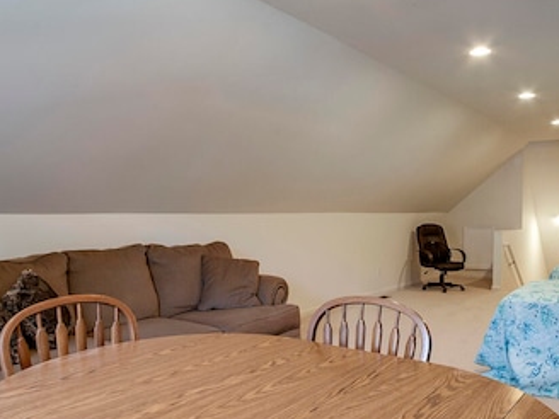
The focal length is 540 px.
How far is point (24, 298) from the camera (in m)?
2.720
